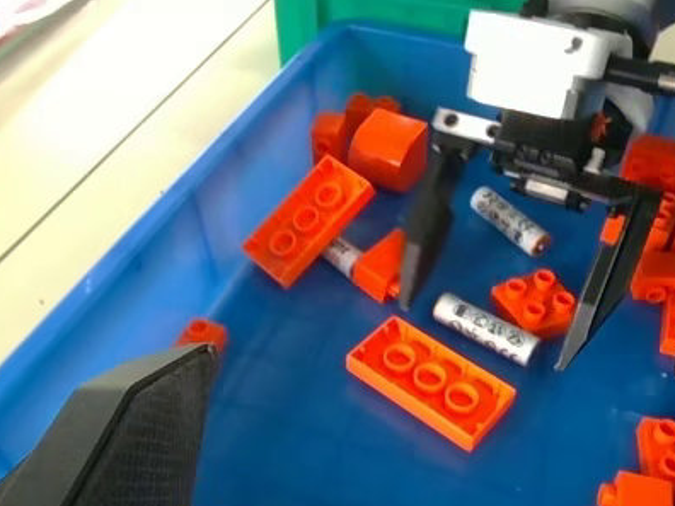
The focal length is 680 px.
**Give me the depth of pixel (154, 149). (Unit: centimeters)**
39.3 centimeters

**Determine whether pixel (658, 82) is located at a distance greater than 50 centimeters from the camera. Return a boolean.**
False

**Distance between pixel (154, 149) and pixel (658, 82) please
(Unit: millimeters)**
271 millimeters

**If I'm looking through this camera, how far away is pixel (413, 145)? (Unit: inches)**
13.2 inches

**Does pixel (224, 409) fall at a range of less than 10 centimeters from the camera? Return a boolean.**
False

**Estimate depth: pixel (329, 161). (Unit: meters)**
0.315 meters

